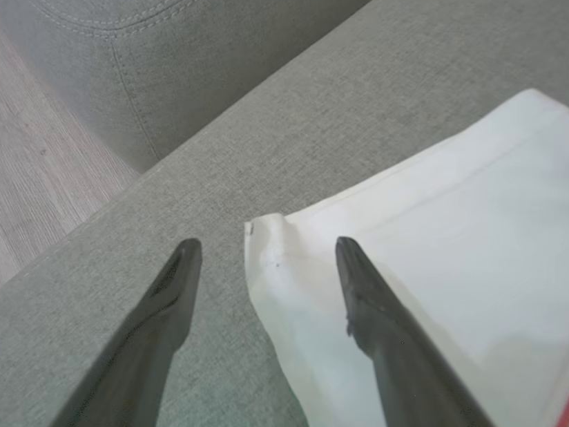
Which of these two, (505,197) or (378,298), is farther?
(505,197)

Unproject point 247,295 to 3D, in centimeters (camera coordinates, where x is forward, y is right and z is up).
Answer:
(13.4, -1.5, -3.3)

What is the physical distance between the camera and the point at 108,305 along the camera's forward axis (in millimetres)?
142

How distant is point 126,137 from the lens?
0.304 m

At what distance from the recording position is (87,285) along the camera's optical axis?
0.150 m

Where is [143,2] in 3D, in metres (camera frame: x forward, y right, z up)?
(0.230, -0.099, 0.148)

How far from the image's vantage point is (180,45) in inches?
9.65

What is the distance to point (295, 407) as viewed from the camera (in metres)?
0.118

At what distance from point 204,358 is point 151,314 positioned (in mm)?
61

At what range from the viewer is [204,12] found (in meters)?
0.242

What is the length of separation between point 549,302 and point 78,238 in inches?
8.14

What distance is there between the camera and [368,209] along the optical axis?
0.460 feet

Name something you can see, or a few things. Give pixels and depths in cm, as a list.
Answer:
- white sleeve (501, 233): 12.7 cm

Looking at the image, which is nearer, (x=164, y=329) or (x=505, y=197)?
(x=164, y=329)

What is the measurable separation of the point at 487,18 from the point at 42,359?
26.5 cm

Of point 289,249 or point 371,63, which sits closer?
point 289,249

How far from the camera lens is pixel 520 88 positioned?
0.496ft
